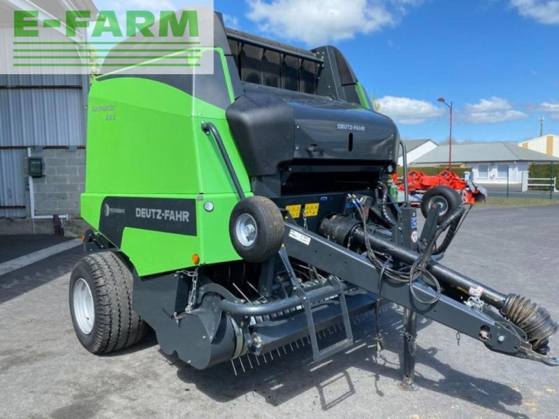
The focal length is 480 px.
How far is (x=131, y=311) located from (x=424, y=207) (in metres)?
2.63

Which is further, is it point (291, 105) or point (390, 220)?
point (390, 220)

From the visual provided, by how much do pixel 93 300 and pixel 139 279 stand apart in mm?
519

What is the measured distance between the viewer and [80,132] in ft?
37.1

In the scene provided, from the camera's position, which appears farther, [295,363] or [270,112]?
[295,363]

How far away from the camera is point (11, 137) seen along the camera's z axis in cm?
1136

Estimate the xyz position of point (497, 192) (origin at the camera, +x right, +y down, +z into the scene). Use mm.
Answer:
(13606, -1067, 30031)

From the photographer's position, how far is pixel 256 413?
3102mm

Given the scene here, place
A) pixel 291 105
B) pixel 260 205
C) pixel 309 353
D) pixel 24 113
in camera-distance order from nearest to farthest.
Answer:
pixel 260 205, pixel 291 105, pixel 309 353, pixel 24 113

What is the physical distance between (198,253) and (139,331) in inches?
55.7

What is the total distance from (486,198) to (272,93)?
850 inches

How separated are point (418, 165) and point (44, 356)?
55.7 m

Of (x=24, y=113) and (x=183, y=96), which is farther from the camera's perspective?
(x=24, y=113)

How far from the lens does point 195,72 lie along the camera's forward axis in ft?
10.5

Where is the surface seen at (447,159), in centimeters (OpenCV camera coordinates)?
(1884, -560, 5403)

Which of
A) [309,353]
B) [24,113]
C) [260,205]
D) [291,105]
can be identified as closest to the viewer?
[260,205]

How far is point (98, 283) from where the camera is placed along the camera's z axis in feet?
12.7

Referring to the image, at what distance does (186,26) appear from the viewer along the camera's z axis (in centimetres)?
339

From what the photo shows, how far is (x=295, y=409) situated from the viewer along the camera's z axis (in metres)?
3.15

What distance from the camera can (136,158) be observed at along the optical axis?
3.62 m

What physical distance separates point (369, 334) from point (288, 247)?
1.72 metres

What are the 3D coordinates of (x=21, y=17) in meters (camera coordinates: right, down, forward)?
(-5.78, -4.29, 10.78)

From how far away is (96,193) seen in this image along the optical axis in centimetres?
420
